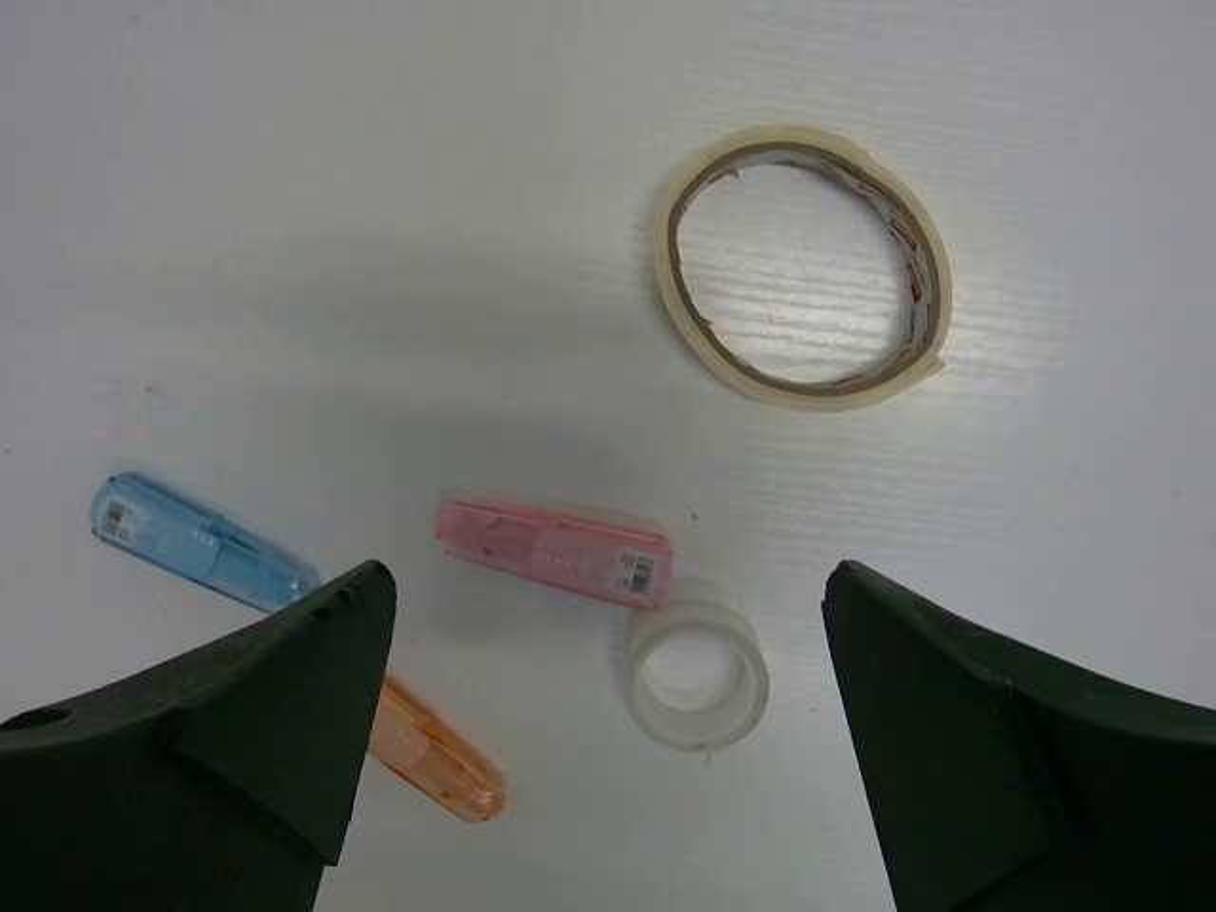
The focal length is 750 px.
Q: Hey, in this wrist-cam shot, is the orange capsule near (439, 751) down or up from the pink capsule near (551, 546)?
A: down
Q: Pretend the robot grabs the blue capsule near (198, 544) and brings it to the pink capsule near (551, 546). Does the gripper carry it left or right in the frame?
A: right
Q: The orange capsule near (439, 751) is where the blue capsule near (198, 544) has to end up. Which way does it move, left or right?
A: right
